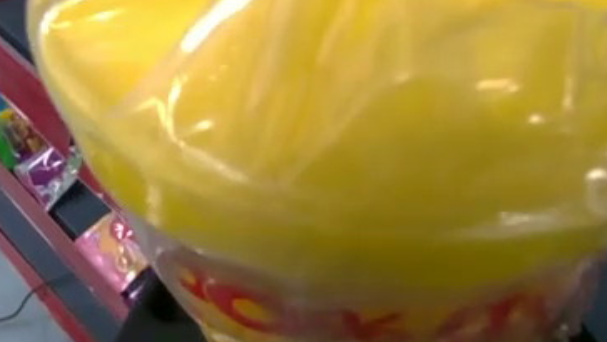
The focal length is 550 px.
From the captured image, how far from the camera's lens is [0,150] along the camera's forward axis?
0.836 metres

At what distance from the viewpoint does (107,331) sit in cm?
108.1

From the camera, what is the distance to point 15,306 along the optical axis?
119.1cm

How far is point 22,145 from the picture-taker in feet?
2.755

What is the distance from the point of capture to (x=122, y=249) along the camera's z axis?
74.5cm

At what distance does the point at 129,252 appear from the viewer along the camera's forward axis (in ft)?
2.430

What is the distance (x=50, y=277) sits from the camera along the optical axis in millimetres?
1154

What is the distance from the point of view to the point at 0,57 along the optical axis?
0.406m

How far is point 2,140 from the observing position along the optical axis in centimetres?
84.1

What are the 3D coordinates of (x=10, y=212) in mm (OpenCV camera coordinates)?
(-681, 98, 1250)
